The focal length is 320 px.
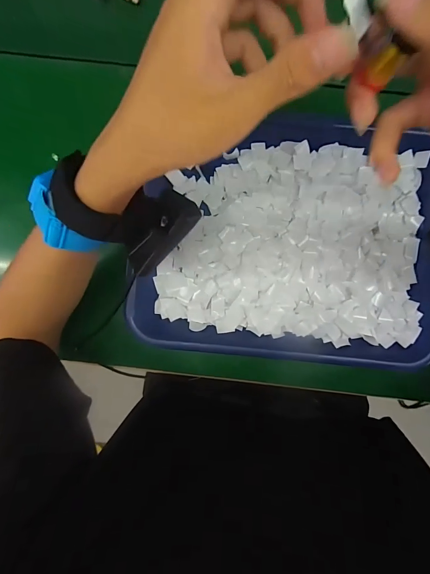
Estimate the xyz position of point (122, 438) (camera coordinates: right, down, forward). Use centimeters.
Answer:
(-9.1, 15.1, 32.2)

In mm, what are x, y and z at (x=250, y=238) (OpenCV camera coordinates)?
(41, -54, 350)

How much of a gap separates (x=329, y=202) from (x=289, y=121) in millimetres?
93

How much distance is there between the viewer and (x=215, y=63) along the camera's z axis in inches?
6.02

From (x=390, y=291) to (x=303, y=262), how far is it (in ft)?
0.340

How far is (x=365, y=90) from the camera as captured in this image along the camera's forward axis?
0.162m

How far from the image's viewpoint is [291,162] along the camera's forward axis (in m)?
0.341

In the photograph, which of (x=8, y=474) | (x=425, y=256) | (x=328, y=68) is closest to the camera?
(x=328, y=68)

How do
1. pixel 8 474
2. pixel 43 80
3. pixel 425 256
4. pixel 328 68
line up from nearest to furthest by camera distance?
pixel 328 68 < pixel 8 474 < pixel 425 256 < pixel 43 80

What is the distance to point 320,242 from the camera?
0.336 meters

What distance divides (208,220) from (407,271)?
22.9cm

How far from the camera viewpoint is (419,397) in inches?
13.61

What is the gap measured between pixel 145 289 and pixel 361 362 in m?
0.246

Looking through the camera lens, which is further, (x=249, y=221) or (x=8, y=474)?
(x=249, y=221)

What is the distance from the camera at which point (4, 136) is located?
41.2 cm

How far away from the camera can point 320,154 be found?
13.25 inches

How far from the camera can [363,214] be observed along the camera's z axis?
1.094ft

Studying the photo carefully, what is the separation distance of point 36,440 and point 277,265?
10.65 inches

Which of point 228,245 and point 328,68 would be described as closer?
point 328,68

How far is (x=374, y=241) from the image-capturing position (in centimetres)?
33.5

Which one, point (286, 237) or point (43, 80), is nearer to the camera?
point (286, 237)

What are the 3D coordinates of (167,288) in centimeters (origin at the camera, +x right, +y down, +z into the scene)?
(-5.1, 0.2, 36.0)

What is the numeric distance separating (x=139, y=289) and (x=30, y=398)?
13.8 centimetres
